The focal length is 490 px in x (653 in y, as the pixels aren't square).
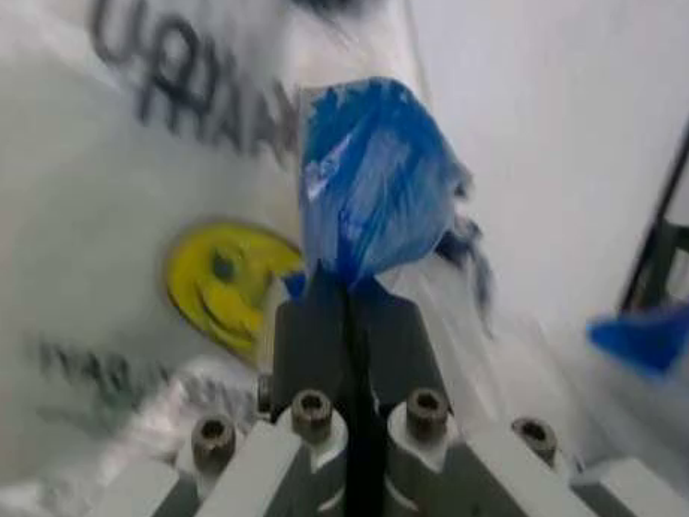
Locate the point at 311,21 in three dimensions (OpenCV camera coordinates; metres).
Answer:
(-0.021, -0.108, 0.296)

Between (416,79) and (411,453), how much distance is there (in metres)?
0.328

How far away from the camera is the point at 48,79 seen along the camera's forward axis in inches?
8.56

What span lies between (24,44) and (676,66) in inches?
24.20

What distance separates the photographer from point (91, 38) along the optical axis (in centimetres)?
22.4

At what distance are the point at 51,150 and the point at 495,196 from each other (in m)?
0.367

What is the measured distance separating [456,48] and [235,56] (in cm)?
19.7

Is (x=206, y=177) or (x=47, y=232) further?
(x=206, y=177)

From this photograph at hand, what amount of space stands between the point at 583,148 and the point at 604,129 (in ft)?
0.103

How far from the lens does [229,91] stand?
0.903 feet

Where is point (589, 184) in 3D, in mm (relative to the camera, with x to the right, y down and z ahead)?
(253, -57, 530)

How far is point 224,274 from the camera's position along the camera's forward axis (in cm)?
29.2

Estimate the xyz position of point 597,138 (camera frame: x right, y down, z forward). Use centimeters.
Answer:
(25.3, -9.0, 51.7)

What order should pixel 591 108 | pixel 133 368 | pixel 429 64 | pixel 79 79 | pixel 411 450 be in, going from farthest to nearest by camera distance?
pixel 591 108 > pixel 429 64 > pixel 133 368 > pixel 79 79 > pixel 411 450

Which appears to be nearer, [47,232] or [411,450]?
[411,450]

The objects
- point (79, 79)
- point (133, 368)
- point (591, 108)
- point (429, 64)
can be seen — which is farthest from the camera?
point (591, 108)

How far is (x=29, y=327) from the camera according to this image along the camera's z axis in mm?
237

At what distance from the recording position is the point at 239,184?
0.960 feet

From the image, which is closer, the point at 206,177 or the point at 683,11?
the point at 206,177

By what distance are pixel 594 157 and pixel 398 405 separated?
0.506 meters

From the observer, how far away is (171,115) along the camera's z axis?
254 millimetres

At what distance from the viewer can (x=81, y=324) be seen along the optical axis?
25.2cm

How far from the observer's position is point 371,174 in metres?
0.122
